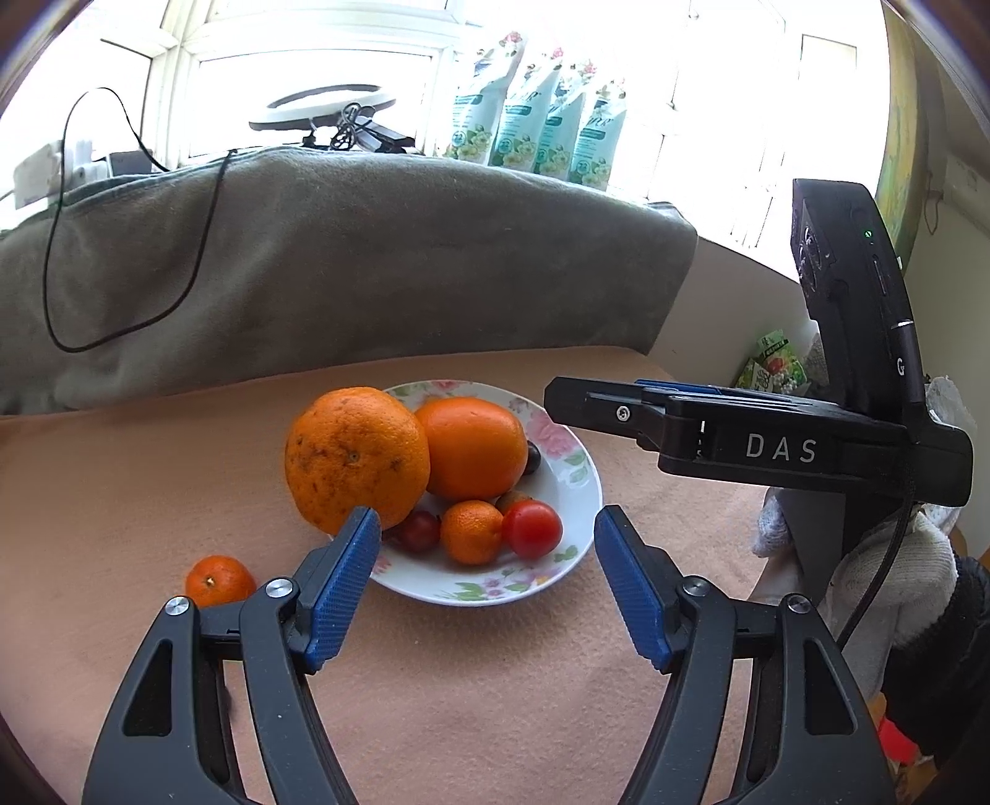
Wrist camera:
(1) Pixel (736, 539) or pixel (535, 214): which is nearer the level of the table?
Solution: Pixel (736, 539) is lower.
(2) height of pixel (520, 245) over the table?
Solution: It's 12.4 cm up.
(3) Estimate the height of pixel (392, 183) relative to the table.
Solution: It's 17.0 cm up.
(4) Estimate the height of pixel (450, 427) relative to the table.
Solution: It's 6.0 cm up.
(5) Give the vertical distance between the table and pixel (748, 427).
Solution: Its height is 15.6 cm.
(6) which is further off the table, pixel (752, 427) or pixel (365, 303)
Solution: Pixel (752, 427) is higher.
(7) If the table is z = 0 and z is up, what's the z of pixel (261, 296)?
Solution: It's 9.5 cm up.
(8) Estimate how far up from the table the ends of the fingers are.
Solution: I'd estimate 8.9 cm.
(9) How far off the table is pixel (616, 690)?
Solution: It's 0.0 cm up.
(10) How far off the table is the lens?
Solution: The camera is at 19.6 cm.
